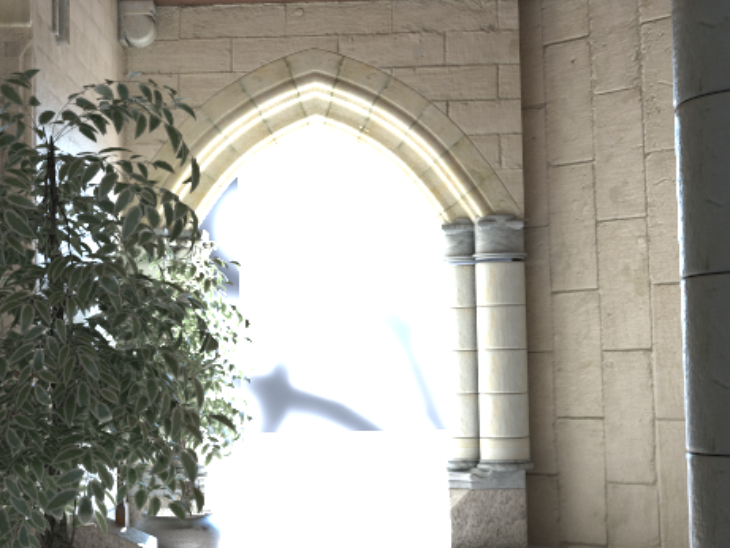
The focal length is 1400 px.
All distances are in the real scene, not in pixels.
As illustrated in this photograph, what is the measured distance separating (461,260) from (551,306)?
0.55 m

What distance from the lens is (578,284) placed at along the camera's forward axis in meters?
7.44

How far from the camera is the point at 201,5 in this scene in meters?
7.54

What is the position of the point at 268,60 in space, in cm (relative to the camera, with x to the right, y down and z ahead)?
(-52, -114, 751)

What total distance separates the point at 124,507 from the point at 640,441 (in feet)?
9.45

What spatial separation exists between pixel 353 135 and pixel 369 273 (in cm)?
179

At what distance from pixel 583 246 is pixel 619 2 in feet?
4.22

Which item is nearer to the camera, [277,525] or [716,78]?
[716,78]

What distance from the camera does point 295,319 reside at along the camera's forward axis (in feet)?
30.5

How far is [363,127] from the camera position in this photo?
765 centimetres

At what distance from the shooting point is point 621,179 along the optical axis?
728 centimetres

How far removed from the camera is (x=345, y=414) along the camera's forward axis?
30.3 ft

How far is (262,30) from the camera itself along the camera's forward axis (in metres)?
7.53

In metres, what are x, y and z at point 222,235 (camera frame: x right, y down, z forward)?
(-0.95, -0.26, 9.32)

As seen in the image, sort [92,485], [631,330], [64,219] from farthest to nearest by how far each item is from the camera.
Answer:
[631,330], [64,219], [92,485]

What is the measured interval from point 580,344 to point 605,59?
151cm

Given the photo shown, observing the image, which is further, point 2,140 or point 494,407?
point 494,407

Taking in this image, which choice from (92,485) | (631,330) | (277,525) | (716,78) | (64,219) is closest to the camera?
(716,78)

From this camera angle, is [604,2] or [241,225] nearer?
[604,2]

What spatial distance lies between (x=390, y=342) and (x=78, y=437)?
21.0ft

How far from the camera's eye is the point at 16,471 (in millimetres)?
2843

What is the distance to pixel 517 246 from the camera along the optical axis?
24.4ft

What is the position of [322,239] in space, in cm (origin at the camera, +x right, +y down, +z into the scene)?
(-28, -23, 932)
